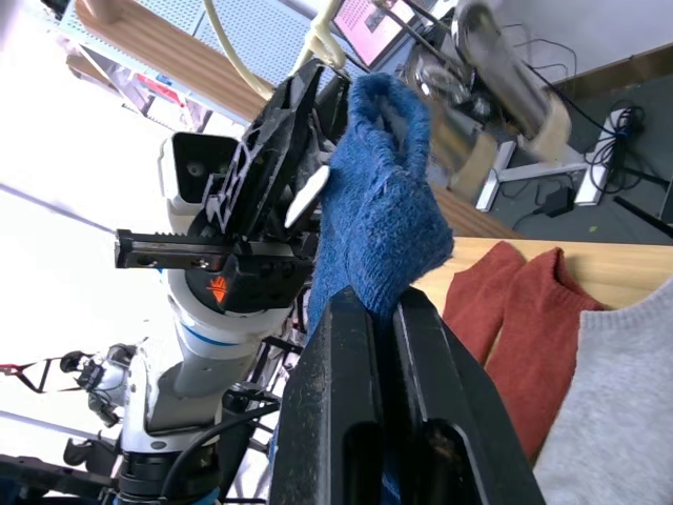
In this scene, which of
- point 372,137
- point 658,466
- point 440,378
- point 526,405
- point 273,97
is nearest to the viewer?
point 440,378

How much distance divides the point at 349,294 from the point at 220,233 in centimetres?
11.0

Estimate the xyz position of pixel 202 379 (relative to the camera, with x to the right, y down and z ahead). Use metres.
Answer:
(-0.079, 0.078, 0.240)

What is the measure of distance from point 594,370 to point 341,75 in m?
0.253

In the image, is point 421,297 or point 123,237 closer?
point 421,297

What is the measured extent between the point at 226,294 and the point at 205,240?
0.027m

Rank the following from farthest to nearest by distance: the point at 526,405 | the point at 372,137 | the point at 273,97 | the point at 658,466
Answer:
the point at 526,405, the point at 658,466, the point at 273,97, the point at 372,137

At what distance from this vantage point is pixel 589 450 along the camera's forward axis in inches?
9.80

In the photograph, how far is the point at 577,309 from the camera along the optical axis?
296mm

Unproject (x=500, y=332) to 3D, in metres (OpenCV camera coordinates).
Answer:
(0.149, 0.078, 0.368)

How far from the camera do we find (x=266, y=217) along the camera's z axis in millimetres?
162

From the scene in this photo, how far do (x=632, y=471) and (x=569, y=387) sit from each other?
6.5 centimetres

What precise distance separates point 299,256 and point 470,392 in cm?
12.3

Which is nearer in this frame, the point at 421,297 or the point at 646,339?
the point at 421,297

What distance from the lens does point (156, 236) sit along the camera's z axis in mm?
155

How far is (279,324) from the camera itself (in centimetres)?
21.5

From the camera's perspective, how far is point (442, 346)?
0.069 m

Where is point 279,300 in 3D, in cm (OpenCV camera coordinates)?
(-2.6, 2.5, 19.1)

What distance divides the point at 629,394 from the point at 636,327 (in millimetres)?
42

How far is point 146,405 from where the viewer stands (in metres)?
0.253

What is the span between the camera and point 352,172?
0.325ft

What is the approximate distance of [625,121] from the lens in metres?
1.006

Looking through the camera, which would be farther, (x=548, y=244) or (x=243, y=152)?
(x=548, y=244)
